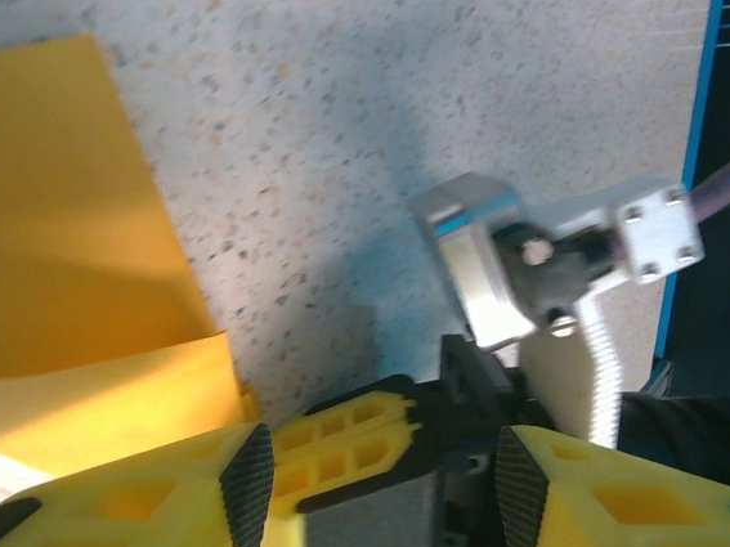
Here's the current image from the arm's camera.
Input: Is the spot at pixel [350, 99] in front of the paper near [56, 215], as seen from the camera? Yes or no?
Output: no
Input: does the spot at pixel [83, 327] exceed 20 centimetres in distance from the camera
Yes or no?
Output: no
